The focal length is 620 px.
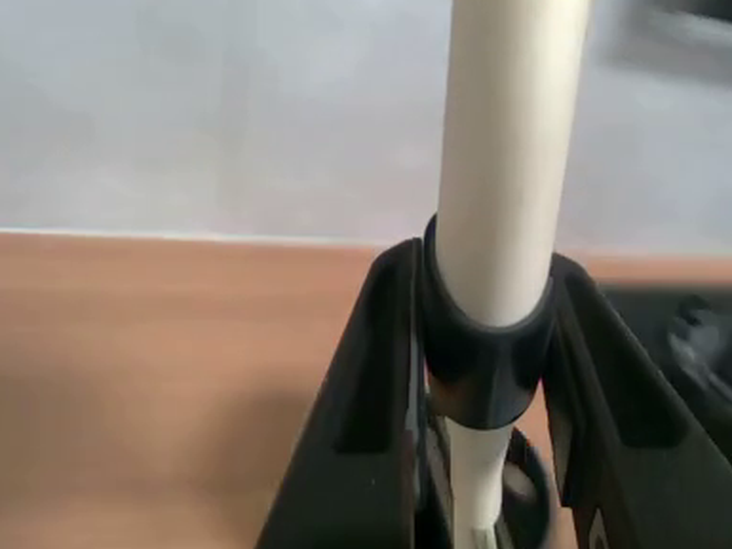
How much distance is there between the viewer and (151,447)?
22.34 inches

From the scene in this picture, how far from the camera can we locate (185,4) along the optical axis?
0.645m

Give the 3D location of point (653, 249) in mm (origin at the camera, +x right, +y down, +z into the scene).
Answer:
(469, -41, 974)

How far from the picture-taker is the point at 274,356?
0.684 metres

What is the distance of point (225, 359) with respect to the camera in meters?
0.665

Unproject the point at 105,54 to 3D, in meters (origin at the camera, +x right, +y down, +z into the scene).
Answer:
(-0.261, -0.223, 0.668)

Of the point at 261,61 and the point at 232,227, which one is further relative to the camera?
the point at 232,227

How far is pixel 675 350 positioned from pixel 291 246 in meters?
0.550

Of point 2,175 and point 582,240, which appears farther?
point 582,240

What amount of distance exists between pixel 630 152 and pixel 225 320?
0.581 meters

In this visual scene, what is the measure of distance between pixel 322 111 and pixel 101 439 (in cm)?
41.7

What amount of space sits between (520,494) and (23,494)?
0.395m

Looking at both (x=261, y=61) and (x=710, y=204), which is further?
(x=710, y=204)

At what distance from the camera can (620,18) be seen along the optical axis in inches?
27.87

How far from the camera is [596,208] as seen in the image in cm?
89.7

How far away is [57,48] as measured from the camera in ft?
2.159

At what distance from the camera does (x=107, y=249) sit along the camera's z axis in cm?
76.3

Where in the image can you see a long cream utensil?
(512, 116)
